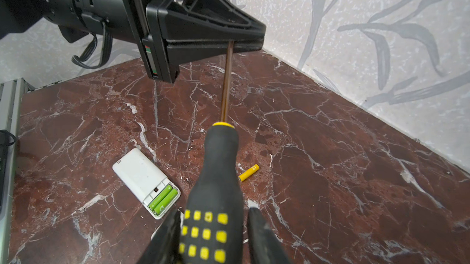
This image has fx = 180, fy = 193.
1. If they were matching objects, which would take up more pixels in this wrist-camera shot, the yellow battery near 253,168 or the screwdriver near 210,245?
The screwdriver
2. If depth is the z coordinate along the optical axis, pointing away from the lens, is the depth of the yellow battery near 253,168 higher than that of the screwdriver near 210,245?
Yes
